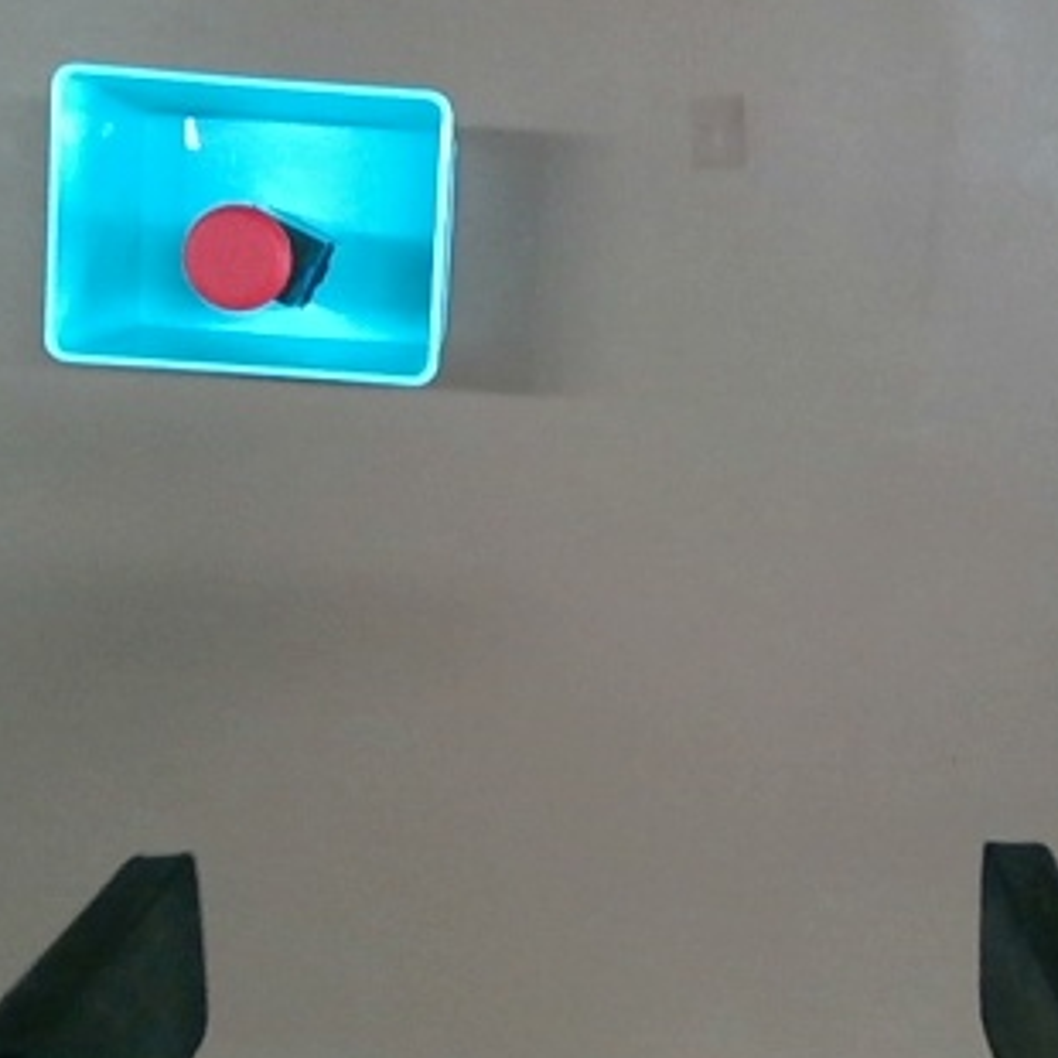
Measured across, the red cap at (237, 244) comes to 1.5 in.
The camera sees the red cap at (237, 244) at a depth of 18.7 in.
